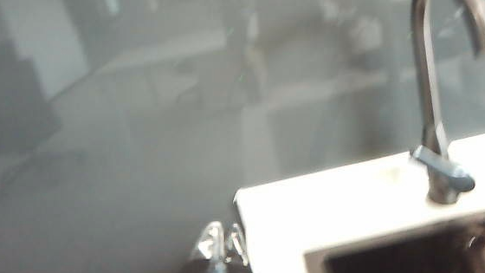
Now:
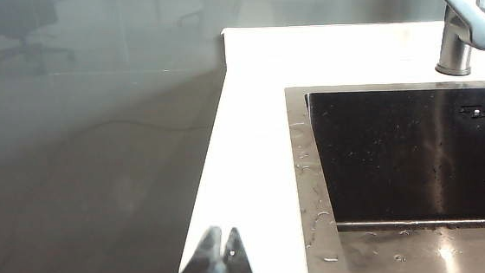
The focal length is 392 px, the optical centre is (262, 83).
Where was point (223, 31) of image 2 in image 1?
[235, 196]
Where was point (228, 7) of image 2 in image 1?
[237, 173]
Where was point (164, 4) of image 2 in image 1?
[182, 183]
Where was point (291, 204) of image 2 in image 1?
out of view
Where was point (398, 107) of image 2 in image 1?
[403, 255]
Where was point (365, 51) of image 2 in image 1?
[363, 187]
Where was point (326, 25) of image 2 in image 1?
[324, 170]
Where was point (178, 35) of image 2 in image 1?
[198, 205]
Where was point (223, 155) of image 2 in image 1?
out of view
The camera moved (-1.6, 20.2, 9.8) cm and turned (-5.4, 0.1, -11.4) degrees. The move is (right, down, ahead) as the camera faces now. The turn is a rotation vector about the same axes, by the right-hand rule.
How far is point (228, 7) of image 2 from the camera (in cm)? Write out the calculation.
Same point in image 1: (237, 173)
Lens distortion: small
Corrected for the turn = (237, 173) rotated by (5.4, -0.1, 11.4) degrees = (223, 128)
Shift in y = 128 - 7 = 121 px
Pixels from centre = 128 - 83 = 45 px
Depth = (focal length * move down - pixels from centre * move ahead) / shift = (392 * 20.2 - 45 * 9.8) / 121 = (7918.4 - 441) / 121 = 7477.4 / 121 = 61.8 cm
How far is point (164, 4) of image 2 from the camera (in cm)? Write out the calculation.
Same point in image 1: (182, 183)
Lens distortion: small
Corrected for the turn = (182, 183) rotated by (5.4, -0.1, 11.4) degrees = (168, 127)
Shift in y = 127 - 4 = 123 px
Pixels from centre = 127 - 83 = 44 px
Depth = (focal length * move down - pixels from centre * move ahead) / shift = (392 * 20.2 - 44 * 9.8) / 123 = (7918.4 - 431.2) / 123 = 7487.2 / 123 = 60.9 cm
